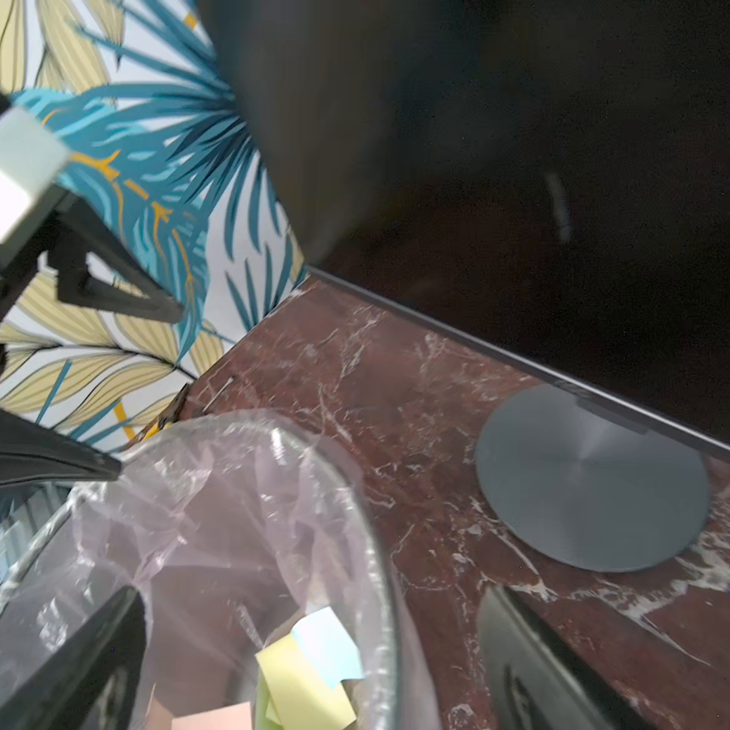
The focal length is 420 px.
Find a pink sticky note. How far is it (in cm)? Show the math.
Location: (214, 722)
Endpoints: (171, 724), (251, 724)
Size in the image = 251 - 171 = 80 px
True size ~ 5.3 cm
Distance = focal length * true size / size in the image = 420 * 5.3 / 80 = 27.8 cm
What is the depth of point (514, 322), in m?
0.309
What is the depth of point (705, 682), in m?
0.315
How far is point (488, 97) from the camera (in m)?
0.213
